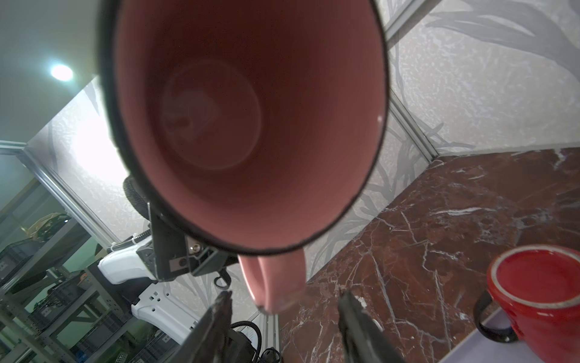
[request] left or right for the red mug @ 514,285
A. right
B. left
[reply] A.
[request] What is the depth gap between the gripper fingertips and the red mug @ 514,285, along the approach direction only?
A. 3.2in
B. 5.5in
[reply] A.
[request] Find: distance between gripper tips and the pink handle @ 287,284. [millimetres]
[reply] 21mm
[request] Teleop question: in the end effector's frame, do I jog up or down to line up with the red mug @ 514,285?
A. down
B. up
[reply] A.
